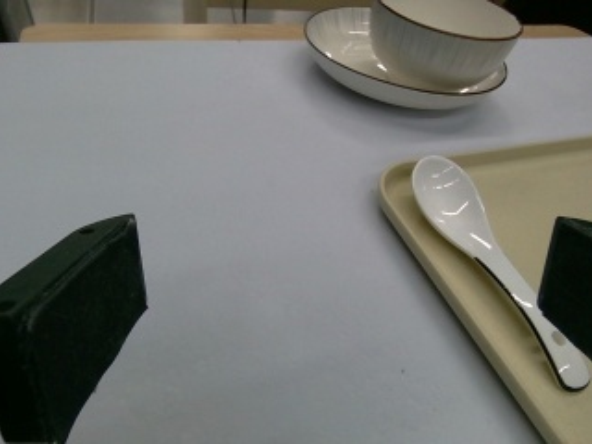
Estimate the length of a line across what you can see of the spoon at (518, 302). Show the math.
Physical size: about 13.3 cm
Opposite edges: (423, 160), (576, 389)
Size in pixels = sqrt((576 - 423)^2 + (389 - 160)^2) = 275 px
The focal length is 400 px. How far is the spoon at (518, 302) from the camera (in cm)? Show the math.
Depth = focal length * physical size / size in pixels = 400 * 13.3 / 275 = 19.3 cm
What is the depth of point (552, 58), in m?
0.478
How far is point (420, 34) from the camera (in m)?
0.275
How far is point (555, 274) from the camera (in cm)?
8.9
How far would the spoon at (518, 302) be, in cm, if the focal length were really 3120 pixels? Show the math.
Depth = focal length * physical size / size in pixels = 3120 * 13.3 / 275 = 150.9 cm
